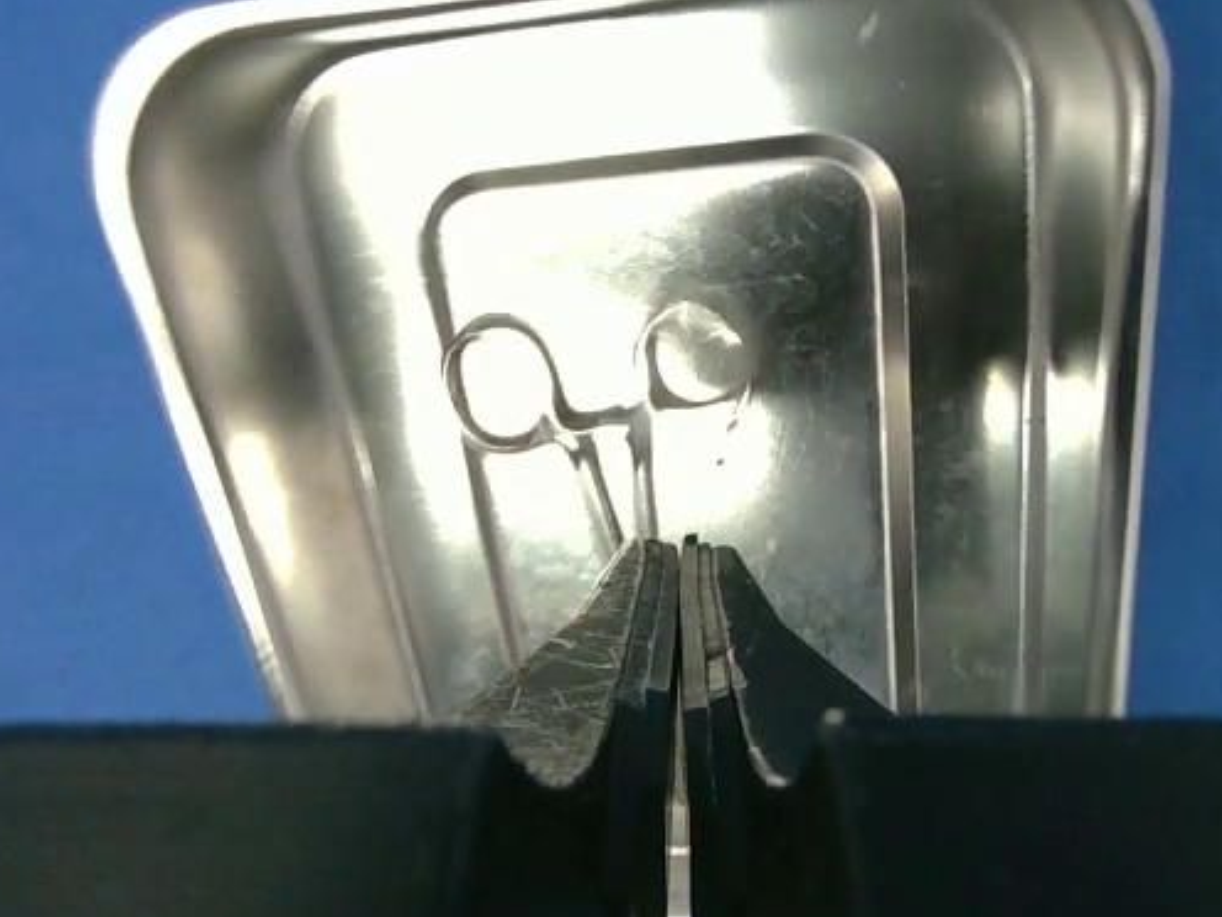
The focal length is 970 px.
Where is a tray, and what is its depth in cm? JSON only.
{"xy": [861, 141], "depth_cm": 17.6}
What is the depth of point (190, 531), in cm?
22.2
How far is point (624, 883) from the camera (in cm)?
6.8
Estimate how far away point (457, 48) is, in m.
0.18
